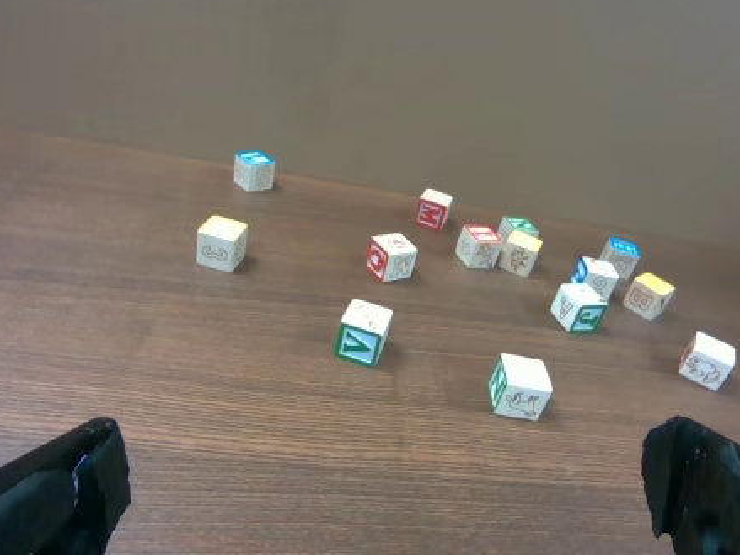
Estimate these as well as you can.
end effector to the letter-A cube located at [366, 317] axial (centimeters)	24
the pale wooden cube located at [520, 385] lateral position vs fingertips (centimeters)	right by 8
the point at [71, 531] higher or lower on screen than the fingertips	lower
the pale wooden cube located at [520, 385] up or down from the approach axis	down
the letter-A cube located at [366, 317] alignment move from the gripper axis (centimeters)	left by 2 / down by 13
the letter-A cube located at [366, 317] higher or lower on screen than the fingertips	higher
